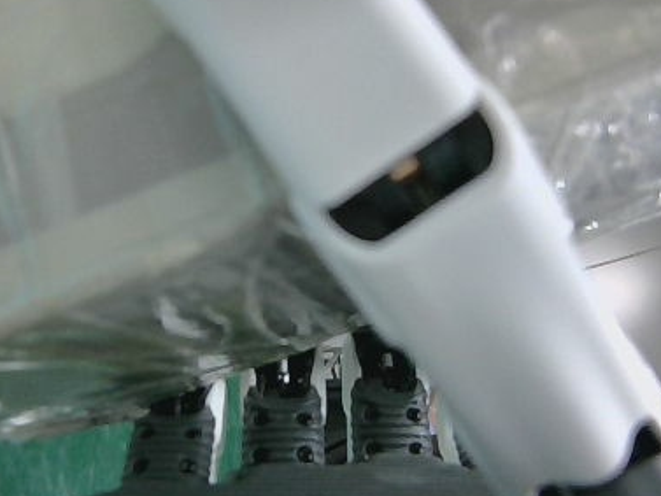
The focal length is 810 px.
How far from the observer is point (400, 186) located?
0.299ft

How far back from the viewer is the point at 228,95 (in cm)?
9.8

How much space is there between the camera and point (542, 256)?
0.091 meters

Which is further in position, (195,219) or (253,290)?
(253,290)

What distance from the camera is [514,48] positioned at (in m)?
0.139

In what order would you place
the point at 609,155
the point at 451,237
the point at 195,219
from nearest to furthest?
the point at 451,237
the point at 195,219
the point at 609,155

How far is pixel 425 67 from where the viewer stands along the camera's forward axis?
91 mm

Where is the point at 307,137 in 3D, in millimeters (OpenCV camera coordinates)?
(-3, -12, 92)

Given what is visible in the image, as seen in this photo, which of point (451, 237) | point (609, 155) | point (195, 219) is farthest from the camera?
point (609, 155)

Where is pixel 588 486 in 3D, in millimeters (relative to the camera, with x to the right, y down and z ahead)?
(28, 26, 91)

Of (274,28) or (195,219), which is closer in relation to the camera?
(274,28)

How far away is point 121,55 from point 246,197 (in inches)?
1.42

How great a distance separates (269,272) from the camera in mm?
149

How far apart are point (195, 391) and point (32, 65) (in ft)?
0.318

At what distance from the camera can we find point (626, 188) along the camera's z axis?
0.538ft

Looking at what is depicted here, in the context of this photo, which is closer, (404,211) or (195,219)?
(404,211)

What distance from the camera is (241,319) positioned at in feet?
0.579

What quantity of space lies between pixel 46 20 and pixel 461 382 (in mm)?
102

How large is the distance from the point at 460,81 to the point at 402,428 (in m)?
0.128

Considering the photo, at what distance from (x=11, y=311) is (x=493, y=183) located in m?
0.087

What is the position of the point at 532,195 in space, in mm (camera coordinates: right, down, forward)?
(22, -6, 90)

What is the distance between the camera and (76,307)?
0.446 feet
